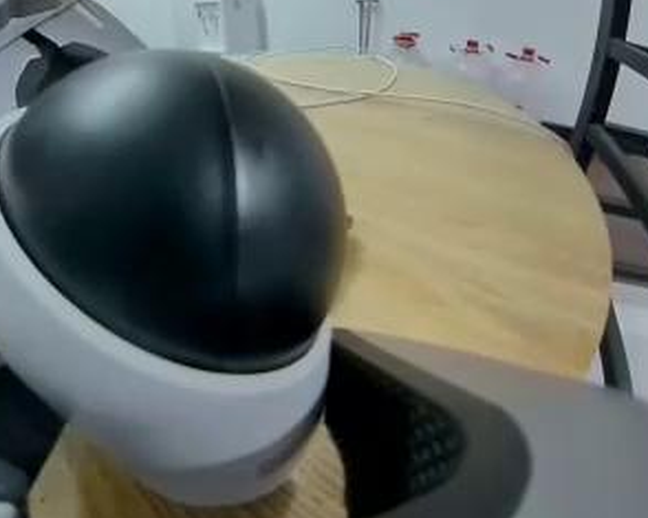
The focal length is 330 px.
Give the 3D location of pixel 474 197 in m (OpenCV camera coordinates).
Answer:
(0.090, -0.032, 0.203)

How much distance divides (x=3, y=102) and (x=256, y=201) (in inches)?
3.55

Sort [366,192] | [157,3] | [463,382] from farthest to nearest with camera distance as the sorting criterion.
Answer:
[157,3] > [366,192] > [463,382]

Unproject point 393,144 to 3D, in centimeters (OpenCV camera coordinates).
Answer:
(5.3, -8.0, 24.3)

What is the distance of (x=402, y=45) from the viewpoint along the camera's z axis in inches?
58.25

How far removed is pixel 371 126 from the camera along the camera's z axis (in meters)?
0.262

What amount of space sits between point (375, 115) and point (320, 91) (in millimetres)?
78

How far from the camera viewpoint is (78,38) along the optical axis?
0.079 meters

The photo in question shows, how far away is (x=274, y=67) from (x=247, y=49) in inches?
60.20

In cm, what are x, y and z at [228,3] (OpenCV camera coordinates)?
(-40.0, -128.8, 132.1)

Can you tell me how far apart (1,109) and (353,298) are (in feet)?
0.486

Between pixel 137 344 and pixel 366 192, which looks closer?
pixel 137 344

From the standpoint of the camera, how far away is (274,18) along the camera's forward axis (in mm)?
1541

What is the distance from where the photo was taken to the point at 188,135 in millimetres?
43

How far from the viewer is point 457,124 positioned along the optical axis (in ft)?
0.892

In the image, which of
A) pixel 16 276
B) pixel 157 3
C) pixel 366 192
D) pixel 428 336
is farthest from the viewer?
pixel 157 3

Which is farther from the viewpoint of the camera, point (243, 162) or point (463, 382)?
point (463, 382)

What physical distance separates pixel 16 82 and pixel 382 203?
18.2 cm

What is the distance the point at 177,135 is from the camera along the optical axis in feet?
0.140

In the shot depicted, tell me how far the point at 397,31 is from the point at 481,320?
1801 millimetres

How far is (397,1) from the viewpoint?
1.397 m

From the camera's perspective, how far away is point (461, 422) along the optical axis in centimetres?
5.9
